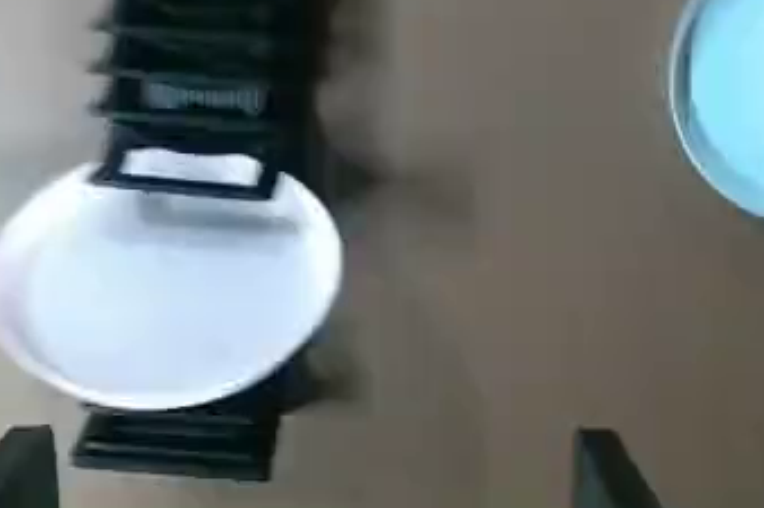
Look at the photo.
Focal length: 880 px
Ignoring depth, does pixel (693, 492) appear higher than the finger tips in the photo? No.
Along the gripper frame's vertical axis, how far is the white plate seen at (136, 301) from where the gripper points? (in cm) For the arm to point straight at the white plate seen at (136, 301), its up/down shift in the gripper frame is 7.4 cm down.
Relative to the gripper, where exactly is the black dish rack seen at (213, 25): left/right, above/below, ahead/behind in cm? 8.3 cm left, 7.4 cm up and 36.0 cm forward from the fingertips.
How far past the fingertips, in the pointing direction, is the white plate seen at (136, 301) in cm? Roughly 31.0 cm ahead of the tips.
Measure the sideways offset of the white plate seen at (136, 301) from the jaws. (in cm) About 11.8 cm left, I think.
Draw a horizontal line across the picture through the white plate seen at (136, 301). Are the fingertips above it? No.
